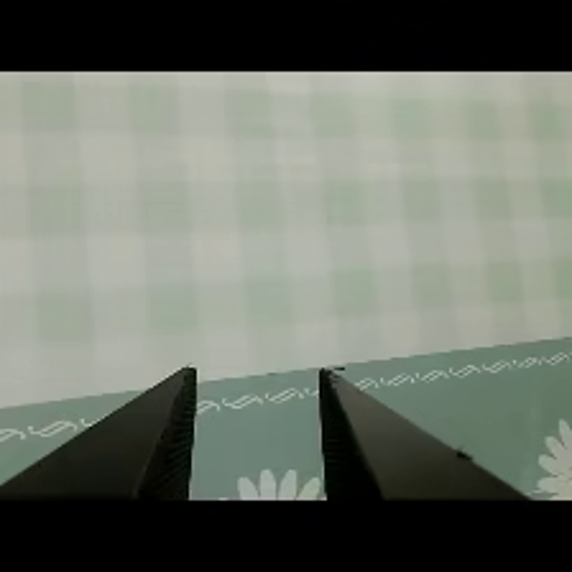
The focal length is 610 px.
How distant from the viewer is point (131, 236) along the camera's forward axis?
0.46 metres

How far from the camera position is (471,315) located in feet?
1.80

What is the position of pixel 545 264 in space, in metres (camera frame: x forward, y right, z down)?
(0.583, 0.265, -0.030)

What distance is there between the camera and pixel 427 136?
22.08 inches

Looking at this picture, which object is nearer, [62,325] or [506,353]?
[62,325]

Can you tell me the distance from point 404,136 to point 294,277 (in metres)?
0.17

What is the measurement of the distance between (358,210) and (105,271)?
0.22 metres

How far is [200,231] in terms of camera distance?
47.8 cm

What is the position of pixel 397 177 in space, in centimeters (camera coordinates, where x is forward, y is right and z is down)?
(54.4, 11.6, -10.5)

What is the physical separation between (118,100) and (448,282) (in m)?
0.32

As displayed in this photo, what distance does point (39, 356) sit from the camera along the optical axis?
0.43 metres

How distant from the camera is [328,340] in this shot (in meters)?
0.50

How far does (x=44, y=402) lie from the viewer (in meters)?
0.42

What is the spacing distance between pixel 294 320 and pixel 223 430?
0.10m

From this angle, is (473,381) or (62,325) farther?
(473,381)

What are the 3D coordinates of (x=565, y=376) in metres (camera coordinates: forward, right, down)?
(0.572, 0.279, 0.075)

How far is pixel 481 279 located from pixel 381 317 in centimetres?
11.0

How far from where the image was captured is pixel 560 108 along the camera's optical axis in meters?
0.62

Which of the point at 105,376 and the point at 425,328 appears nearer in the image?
the point at 105,376

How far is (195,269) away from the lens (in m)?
0.47
